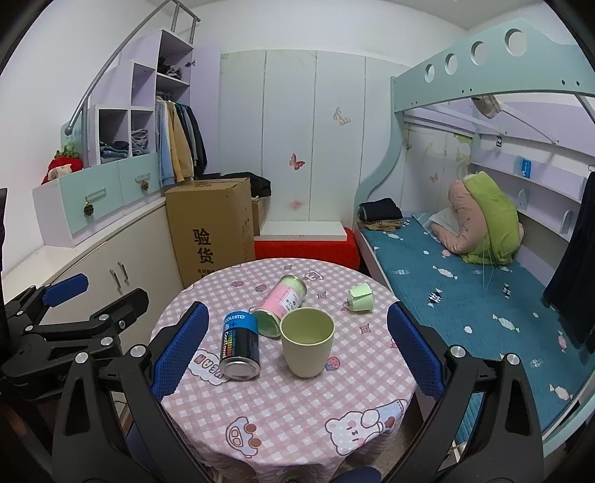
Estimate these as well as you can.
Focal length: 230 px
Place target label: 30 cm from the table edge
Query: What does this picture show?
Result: It shows a robot's gripper arms in a bedroom, in front of a round table with cups and cans on it.
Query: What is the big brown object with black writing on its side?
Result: It is a cardboard box.
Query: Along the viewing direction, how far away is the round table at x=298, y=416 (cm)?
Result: 26.5 centimetres
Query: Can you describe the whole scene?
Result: A round table with a pink checked cloth stands in the middle of a bedroom, holding cans and green cups, with black and blue gripper arms in front of it. A bed with blue-green bedding and a pale frame is on the right. On the left are cabinets, hanging clothes and a large cardboard box.
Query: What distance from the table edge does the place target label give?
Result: The label gives 30 cm.
